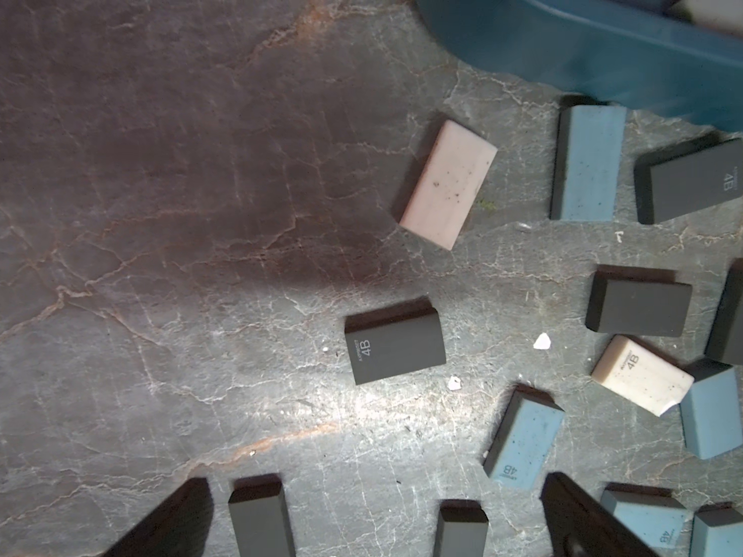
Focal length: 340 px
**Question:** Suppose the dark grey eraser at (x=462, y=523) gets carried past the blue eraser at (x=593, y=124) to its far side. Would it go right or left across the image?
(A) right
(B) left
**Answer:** A

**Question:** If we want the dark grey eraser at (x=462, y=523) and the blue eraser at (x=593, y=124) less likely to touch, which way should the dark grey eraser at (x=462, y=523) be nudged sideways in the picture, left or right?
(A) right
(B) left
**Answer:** B

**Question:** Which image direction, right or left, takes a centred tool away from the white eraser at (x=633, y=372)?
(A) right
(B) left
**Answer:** B

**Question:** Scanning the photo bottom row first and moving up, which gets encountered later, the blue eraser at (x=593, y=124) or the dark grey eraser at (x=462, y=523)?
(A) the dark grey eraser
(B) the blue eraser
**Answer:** B

